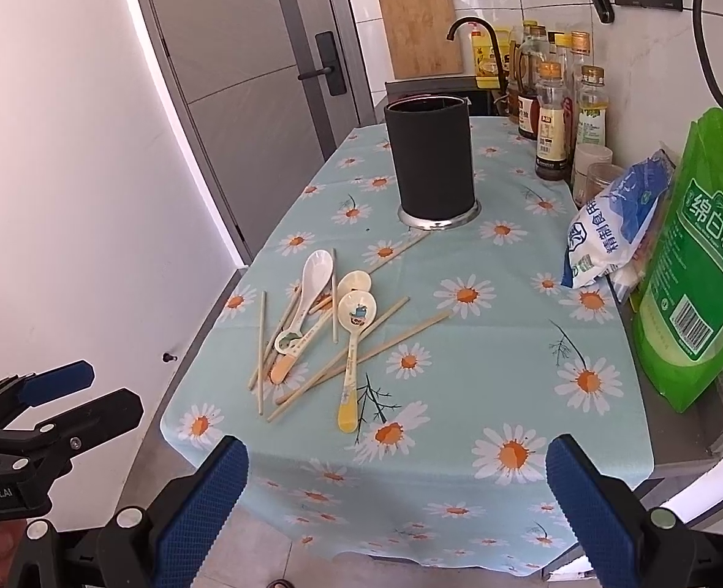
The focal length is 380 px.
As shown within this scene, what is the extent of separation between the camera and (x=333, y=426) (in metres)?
0.309

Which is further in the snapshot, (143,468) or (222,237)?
(222,237)

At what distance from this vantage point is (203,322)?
6.152 ft

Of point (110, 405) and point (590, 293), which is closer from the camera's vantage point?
point (110, 405)

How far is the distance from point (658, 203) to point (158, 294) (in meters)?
1.801

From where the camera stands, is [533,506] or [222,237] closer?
[533,506]

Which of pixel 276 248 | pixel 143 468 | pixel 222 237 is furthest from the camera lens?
pixel 222 237

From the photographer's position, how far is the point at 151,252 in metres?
1.540

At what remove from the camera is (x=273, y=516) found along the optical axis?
498 mm

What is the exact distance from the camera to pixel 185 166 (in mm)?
1707

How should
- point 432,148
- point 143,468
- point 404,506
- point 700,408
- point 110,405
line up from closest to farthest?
point 110,405 < point 700,408 < point 404,506 < point 432,148 < point 143,468

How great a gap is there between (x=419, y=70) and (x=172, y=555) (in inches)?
58.34

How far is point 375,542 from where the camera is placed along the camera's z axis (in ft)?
1.658

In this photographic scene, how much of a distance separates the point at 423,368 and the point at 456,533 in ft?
0.778

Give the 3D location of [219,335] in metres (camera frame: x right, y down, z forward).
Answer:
(-0.176, 0.047, 0.439)

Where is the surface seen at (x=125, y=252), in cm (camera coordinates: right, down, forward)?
(-102.0, -20.4, 139.1)

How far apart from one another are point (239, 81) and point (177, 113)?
0.385 metres

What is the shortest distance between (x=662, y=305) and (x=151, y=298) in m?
1.780

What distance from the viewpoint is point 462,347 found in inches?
13.37

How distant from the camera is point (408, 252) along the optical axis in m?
0.471

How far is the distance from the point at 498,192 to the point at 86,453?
1619 mm

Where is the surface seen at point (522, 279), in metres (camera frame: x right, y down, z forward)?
(0.177, -0.019, 0.390)

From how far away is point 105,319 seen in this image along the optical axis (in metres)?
1.286
